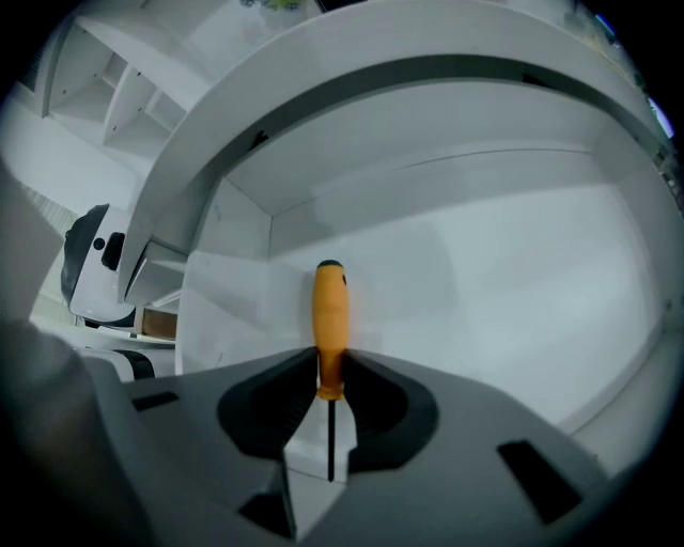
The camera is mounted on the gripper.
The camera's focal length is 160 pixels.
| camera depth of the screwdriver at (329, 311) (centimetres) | 11.5 |
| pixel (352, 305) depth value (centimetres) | 12.9 |
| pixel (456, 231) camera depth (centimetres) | 11.1 |
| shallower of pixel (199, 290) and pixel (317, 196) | pixel (199, 290) |
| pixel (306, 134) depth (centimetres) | 11.6 |
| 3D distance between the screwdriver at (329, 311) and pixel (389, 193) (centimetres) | 12.2 |
